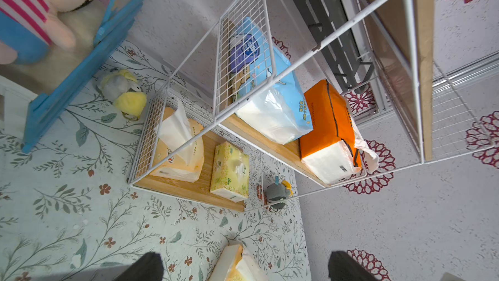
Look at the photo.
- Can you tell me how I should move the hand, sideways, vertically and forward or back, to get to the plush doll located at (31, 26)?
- 9.5 inches left, 4.6 inches up, 7.1 inches forward
